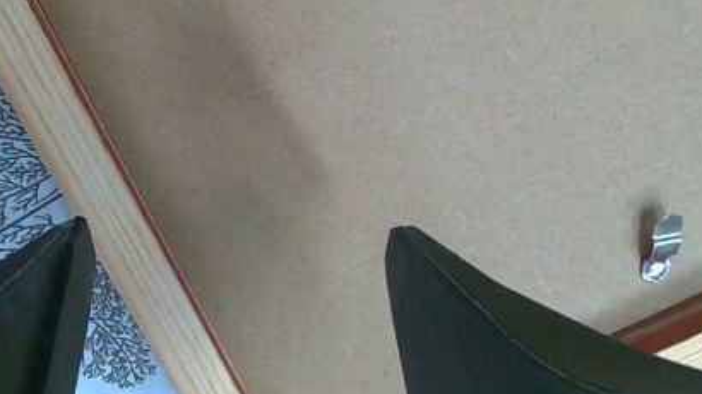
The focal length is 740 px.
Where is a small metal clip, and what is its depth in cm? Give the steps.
Position in the image: (666, 235)
Opposite edges: (653, 281), (673, 215)
Apparent size = sqrt((673 - 653)^2 + (281 - 215)^2) = 69 px
True size: about 1.9 cm
Depth = focal length * true size / apparent size = 740 * 1.9 / 69 = 20.4 cm
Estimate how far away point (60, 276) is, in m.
0.123
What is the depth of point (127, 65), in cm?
16.9
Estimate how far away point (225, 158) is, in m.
0.178
